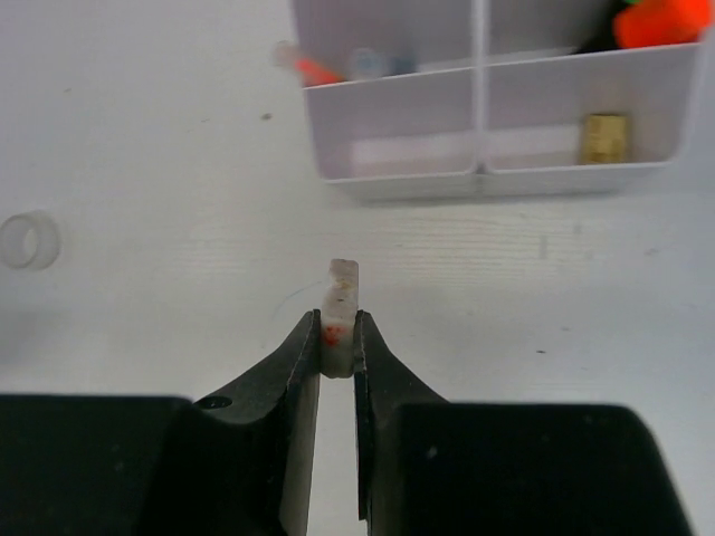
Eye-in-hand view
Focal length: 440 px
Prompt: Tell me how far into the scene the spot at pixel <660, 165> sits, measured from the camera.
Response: 21.1 centimetres

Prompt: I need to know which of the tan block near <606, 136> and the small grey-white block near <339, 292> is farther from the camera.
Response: the tan block

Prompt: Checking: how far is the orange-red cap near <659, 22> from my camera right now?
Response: 19.0 centimetres

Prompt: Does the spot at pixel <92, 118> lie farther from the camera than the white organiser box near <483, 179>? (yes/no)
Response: yes

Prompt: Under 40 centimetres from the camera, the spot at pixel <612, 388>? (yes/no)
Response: yes

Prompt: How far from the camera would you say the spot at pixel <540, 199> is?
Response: 29.0 centimetres

